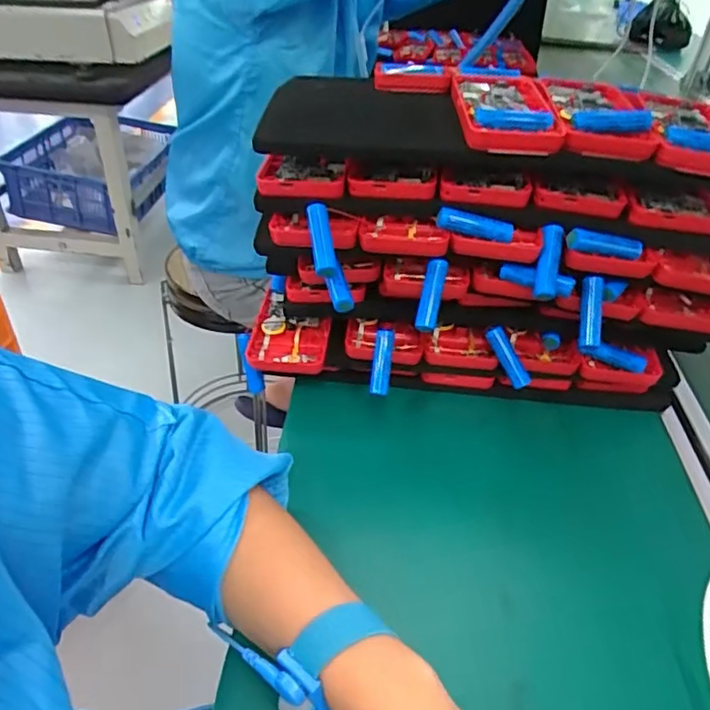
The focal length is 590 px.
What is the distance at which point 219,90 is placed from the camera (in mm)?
796

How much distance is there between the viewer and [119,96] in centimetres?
155.0

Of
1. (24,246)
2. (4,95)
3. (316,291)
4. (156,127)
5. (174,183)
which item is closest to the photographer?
(316,291)

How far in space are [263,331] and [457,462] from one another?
0.190 m

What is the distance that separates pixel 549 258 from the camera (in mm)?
400

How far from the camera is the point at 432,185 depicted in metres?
0.407

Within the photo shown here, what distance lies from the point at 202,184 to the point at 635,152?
0.654m

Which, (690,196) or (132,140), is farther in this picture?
(132,140)

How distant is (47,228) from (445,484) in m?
1.866

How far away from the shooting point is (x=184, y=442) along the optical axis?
0.334m

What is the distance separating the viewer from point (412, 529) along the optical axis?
45.0cm

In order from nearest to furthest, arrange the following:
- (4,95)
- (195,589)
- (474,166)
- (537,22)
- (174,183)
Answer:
(195,589) → (474,166) → (174,183) → (537,22) → (4,95)

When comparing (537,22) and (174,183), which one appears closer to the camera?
(174,183)

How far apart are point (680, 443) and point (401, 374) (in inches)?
9.33

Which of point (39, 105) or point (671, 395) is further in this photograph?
point (39, 105)

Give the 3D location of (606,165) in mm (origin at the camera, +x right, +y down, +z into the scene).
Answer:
(172, -130, 404)

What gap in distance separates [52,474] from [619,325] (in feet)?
1.376

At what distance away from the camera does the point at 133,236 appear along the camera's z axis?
1.971 metres

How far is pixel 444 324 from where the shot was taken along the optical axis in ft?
1.593

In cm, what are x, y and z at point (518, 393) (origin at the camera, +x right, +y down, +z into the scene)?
(13.9, 3.3, 50.2)

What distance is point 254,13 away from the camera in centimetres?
68.8

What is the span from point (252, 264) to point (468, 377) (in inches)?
19.85

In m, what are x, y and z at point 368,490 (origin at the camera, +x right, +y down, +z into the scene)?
(0.011, 0.103, 0.449)
